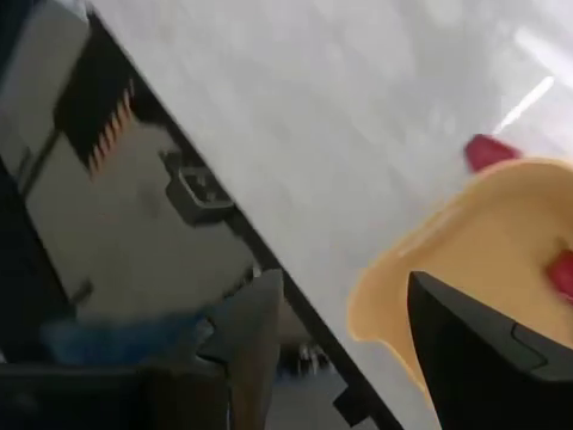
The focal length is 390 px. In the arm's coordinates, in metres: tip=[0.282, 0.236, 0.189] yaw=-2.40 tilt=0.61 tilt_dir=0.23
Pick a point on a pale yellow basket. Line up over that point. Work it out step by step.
Pale yellow basket: pixel (490, 258)
Spot straight below the gripper: (467, 227)
Offset right in the image: about 0.014 m
Offset up in the image: about -0.021 m
Image right, in the arm's axes = (cos(yaw), sin(yaw)) = (cos(-2.40), sin(-2.40)) = (-0.737, -0.675)
Image up, in the arm's axes = (-sin(yaw), cos(yaw)) = (0.675, -0.737)
Move = offset right * image right + offset up * image up = 0.014 * (-0.737, -0.675) + (-0.021) * (0.675, -0.737) = (-0.024, 0.006) m
Target = tip + move = (0.282, 0.236) + (-0.024, 0.006) = (0.258, 0.242) m
Length of the move = sqrt((-0.024)^2 + 0.006^2) = 0.025 m
Lined up already (within 0.02 m)? 0.025 >= 0.02, so no
